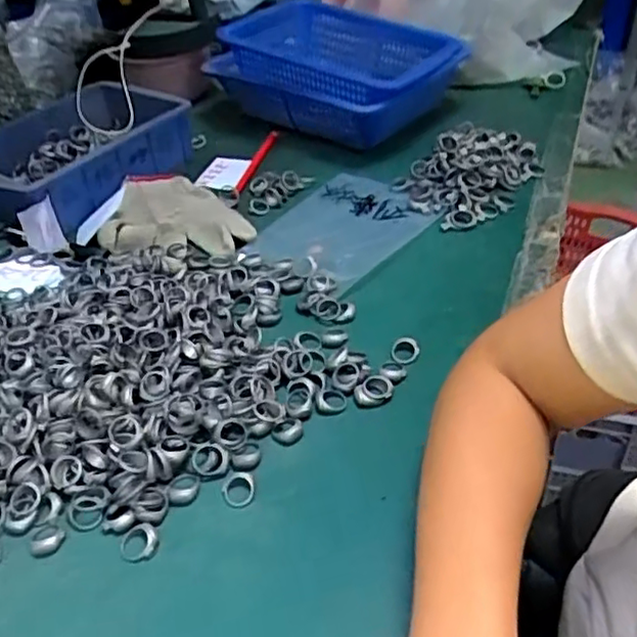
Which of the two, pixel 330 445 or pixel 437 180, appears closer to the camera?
pixel 330 445

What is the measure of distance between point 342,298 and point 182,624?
300mm

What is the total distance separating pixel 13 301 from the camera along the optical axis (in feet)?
2.076

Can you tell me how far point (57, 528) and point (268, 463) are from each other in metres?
0.142

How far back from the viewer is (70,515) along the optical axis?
0.435 meters

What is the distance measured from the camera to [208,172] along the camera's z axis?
804mm

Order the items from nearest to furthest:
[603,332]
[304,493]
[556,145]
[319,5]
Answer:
[603,332] < [304,493] < [556,145] < [319,5]

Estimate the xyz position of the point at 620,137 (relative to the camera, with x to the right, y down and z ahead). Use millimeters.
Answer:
(1030, -618, 2250)

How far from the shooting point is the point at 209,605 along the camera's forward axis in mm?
383

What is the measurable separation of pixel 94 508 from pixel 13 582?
0.062 metres

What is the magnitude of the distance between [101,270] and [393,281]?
0.285m

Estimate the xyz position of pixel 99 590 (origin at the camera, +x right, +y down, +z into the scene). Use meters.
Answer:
(-0.132, 0.164, 0.399)

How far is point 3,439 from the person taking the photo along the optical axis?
461 mm

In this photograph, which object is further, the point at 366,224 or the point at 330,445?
the point at 366,224

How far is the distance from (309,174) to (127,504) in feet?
1.511

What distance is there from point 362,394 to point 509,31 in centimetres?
68.5

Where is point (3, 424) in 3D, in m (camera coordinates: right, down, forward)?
(-0.221, 0.075, 0.462)

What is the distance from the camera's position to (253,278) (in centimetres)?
61.5

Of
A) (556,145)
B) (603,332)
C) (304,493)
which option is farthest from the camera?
(556,145)

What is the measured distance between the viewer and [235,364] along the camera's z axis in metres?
0.525

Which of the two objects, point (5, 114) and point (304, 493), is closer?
point (304, 493)

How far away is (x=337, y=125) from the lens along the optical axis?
831mm

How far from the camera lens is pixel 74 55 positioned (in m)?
1.237
